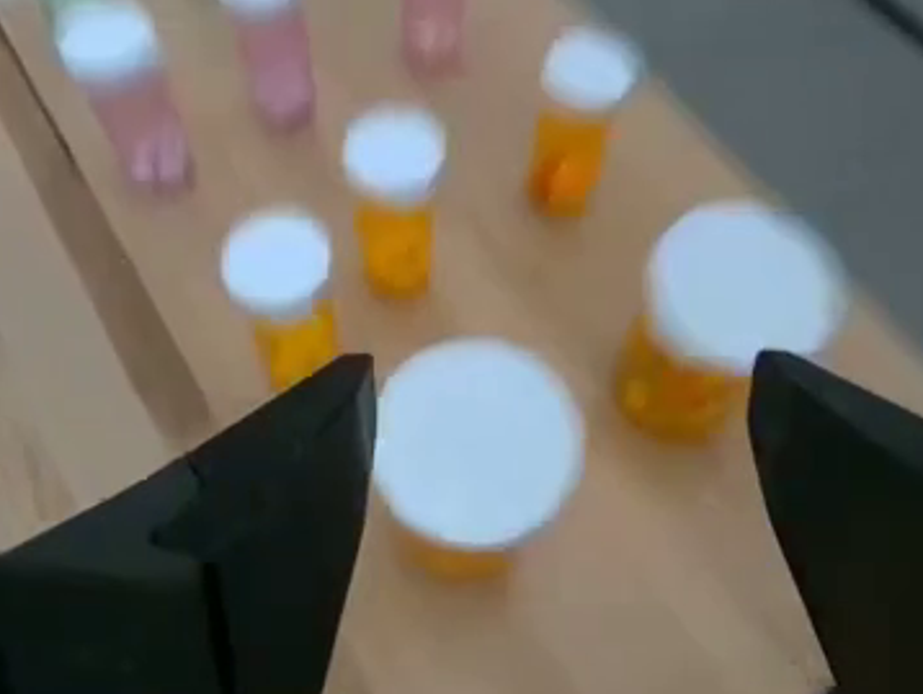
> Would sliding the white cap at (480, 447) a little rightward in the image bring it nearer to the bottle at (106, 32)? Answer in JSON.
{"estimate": "no"}
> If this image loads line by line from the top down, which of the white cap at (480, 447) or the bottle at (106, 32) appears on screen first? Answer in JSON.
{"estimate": "the bottle"}
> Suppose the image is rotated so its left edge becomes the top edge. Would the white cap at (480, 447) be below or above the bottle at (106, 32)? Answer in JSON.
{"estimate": "below"}
